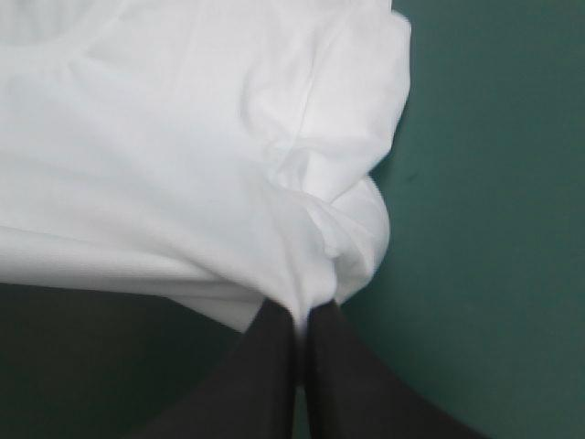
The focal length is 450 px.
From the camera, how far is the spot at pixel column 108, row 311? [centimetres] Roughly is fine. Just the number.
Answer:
26
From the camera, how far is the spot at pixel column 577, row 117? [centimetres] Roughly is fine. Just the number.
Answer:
25
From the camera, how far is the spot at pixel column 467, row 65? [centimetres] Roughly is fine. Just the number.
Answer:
27
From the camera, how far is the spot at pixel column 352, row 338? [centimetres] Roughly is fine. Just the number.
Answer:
9
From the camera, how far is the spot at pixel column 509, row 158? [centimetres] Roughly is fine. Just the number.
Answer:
25
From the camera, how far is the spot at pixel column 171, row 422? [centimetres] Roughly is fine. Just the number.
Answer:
6
